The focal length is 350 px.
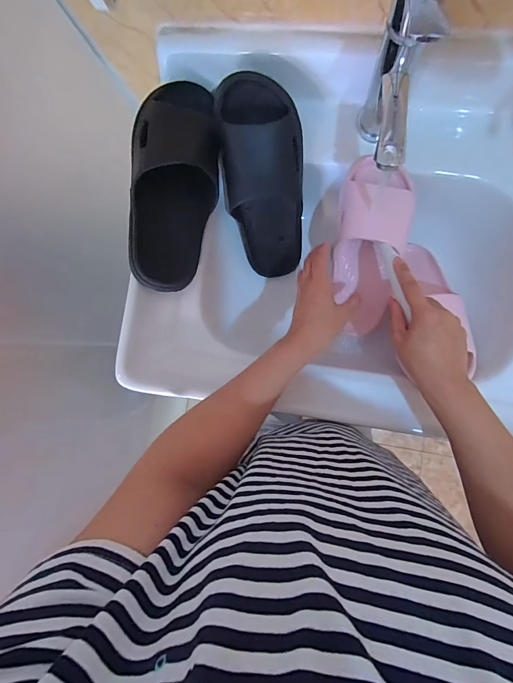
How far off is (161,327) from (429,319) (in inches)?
13.66

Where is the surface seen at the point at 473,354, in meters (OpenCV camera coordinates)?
(0.291, 0.015, 0.452)

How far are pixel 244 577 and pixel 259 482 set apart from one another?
0.09 m

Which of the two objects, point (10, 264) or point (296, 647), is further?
point (10, 264)

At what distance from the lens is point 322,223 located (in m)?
0.59

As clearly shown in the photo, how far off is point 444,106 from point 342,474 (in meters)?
0.52

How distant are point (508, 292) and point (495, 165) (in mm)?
183

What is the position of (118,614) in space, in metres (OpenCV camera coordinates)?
(-0.073, 0.145, 0.197)

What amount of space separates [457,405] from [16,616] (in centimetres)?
37.9

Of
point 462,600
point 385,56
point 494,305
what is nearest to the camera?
point 462,600

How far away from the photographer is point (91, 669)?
0.17m

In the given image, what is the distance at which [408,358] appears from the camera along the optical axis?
0.38m

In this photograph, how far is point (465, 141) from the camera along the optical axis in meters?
0.48

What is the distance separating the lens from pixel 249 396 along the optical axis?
0.37 metres

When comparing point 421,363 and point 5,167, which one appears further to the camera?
point 5,167

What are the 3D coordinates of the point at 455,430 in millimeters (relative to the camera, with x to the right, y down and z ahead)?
(207, 90, 355)

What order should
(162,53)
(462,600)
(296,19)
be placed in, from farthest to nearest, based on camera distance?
(162,53), (296,19), (462,600)

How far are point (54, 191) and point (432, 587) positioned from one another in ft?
2.22

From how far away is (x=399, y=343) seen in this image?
394 millimetres

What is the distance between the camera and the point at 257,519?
0.23 m

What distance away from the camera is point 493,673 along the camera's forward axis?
164 mm

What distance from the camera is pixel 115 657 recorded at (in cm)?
18.1
